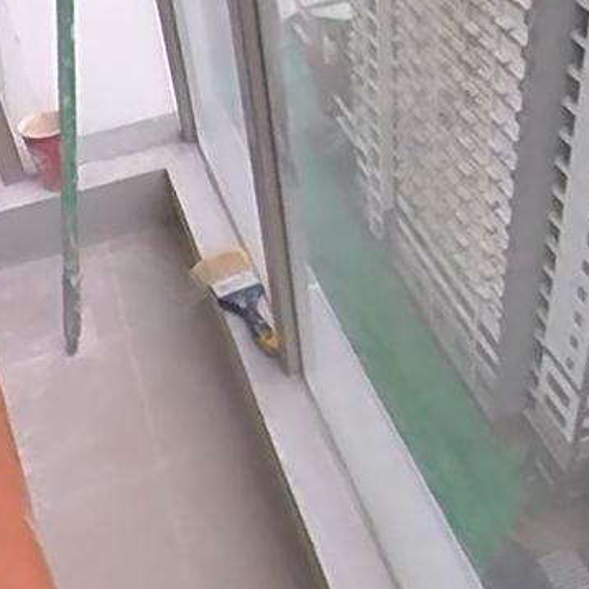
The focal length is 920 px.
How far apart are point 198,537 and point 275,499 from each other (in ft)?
0.385

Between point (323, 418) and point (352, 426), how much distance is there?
0.136 feet

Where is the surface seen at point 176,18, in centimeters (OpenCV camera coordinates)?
(-20.7, -47.7, 158.0)

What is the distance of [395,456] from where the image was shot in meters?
1.138

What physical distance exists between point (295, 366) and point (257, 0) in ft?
1.634

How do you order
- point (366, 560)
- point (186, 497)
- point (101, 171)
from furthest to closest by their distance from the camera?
point (101, 171) → point (186, 497) → point (366, 560)

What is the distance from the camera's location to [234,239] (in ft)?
4.925

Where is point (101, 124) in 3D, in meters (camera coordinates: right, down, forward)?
(-0.401, -0.349, 1.865)

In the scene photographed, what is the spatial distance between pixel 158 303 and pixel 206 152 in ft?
0.984

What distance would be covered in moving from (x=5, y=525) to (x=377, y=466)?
793 mm

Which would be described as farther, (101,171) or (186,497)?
(101,171)

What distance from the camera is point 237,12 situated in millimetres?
930

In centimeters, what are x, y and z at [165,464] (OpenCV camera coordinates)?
(-18.9, 24.7, 131.9)

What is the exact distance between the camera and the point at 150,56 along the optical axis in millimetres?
1735

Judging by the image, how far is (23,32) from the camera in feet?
4.710

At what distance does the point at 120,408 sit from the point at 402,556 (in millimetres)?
544

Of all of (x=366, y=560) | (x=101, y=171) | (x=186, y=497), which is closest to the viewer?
(x=366, y=560)

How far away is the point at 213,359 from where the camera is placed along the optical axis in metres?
1.459

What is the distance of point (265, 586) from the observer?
116.2 centimetres

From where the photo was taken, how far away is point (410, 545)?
105.0 cm

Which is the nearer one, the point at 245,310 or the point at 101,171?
the point at 245,310

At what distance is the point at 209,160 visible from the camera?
1660 mm
